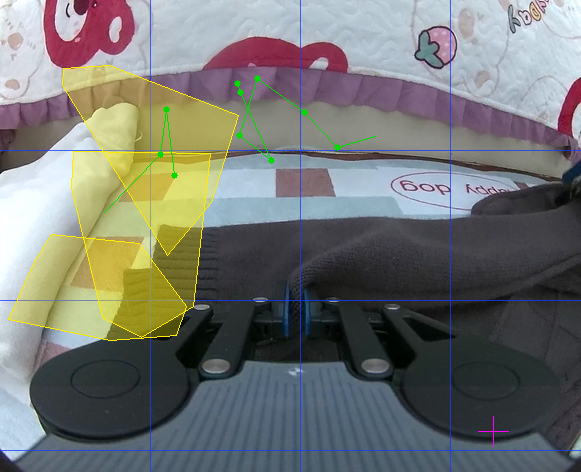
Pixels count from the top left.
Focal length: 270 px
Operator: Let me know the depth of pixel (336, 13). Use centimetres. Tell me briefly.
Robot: 26.8cm, roughly.
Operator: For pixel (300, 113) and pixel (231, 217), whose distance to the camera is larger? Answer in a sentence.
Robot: It's pixel (300, 113).
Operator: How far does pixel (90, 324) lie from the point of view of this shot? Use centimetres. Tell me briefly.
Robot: 17.8cm from the camera.
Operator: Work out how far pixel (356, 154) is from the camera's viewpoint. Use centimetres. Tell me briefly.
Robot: Looks like 40.1cm.
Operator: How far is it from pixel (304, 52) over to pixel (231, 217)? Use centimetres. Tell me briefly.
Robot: Roughly 23.6cm in a straight line.
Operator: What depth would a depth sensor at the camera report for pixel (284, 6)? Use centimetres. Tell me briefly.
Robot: Looks like 26.1cm.
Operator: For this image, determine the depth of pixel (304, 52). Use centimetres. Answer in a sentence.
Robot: It's 30.1cm away.
